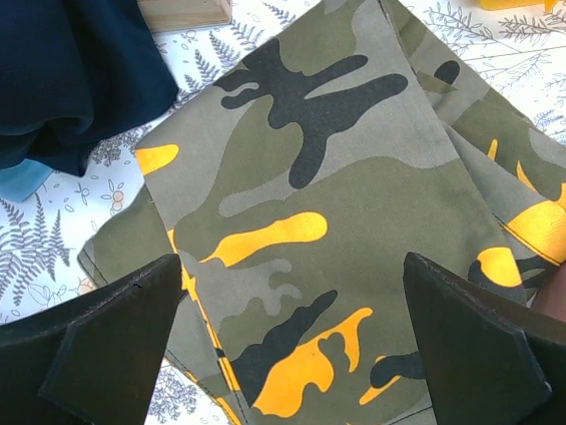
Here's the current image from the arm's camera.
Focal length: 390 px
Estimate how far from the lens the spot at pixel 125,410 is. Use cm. The spot at pixel 125,410 sits about 10.2 cm away.
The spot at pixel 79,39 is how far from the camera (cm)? Roughly 27.1 cm from the viewpoint.
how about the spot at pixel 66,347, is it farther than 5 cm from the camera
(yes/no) Yes.
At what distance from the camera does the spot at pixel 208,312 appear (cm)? The spot at pixel 208,312 sits about 25.9 cm away.
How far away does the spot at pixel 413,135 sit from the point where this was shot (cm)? I'd estimate 23.4 cm.
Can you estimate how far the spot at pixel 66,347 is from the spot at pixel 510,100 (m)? Straight line: 0.277 m.
